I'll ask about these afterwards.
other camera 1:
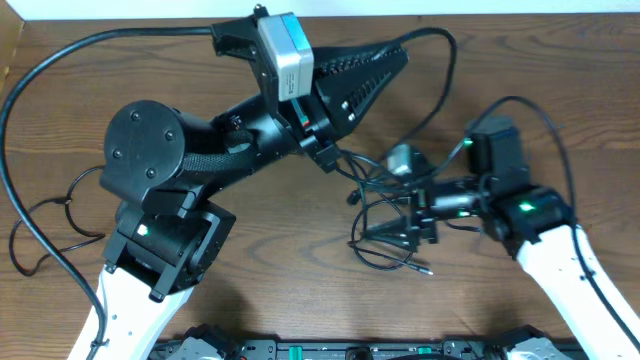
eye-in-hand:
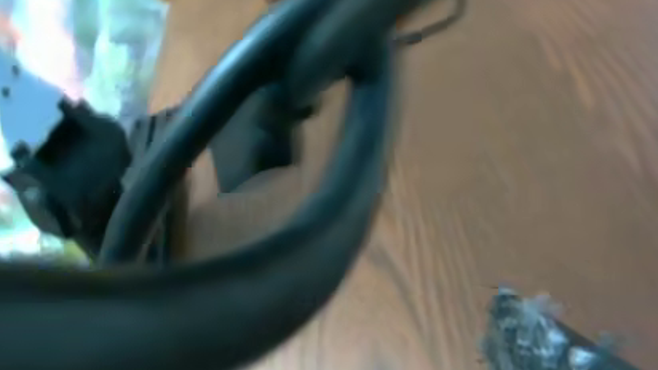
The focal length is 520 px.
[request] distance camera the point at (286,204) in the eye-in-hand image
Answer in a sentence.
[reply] The point at (286,204) in the eye-in-hand image sits about 0.484 m away.
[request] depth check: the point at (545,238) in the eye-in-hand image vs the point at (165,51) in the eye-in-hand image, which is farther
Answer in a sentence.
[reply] The point at (165,51) in the eye-in-hand image is the farther one.
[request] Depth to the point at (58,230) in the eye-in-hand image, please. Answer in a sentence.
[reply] It's about 0.348 m away.
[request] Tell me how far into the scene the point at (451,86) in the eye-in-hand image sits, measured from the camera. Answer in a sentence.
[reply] The depth is 0.538 m.
